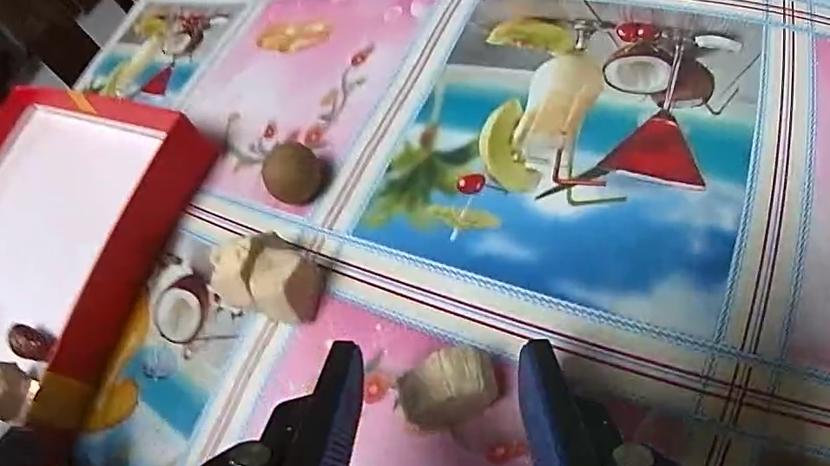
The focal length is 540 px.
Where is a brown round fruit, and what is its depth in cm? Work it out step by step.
Location: (291, 173)
Opposite edges: (270, 151), (315, 196)
Apparent size = √((315 - 270)² + (196 - 151)²) = 64 px
Real size ≈ 2.4 cm
Distance = focal length × real size / apparent size = 540 × 2.4 / 64 = 20.2 cm
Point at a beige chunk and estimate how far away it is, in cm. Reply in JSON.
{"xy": [450, 385], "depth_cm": 13.8}
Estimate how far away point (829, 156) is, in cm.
13.6
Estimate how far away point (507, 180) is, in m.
0.174
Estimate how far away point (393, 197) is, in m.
0.186
